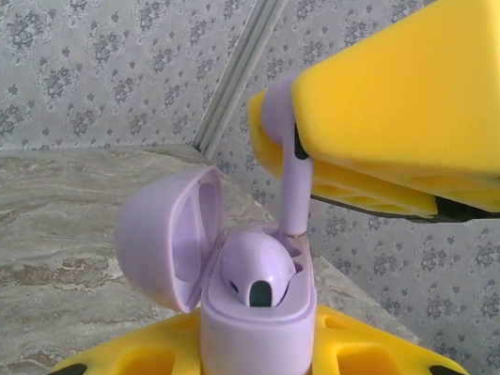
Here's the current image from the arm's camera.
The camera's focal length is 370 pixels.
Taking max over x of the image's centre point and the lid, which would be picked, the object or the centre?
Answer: The centre
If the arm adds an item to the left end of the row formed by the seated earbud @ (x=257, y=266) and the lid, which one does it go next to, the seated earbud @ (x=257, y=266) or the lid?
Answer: The lid
